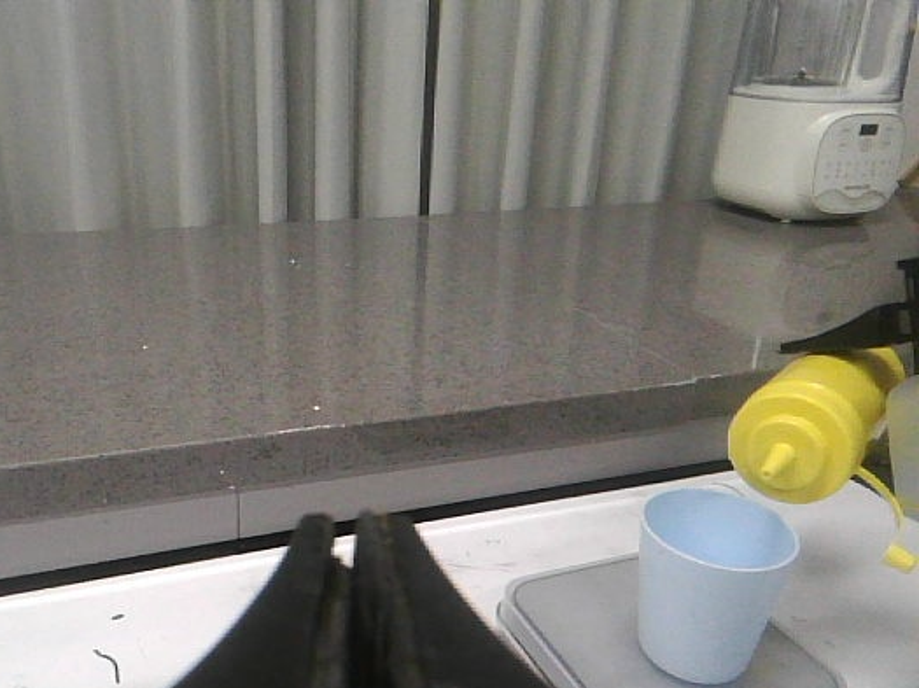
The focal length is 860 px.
* **the cup at pixel (711, 583) real-world length:** 10cm
* **camera-nearest of the bottle at pixel (806, 426) and the white appliance at pixel (825, 123):** The bottle
* **distance from camera to the cup at pixel (711, 583):** 42cm
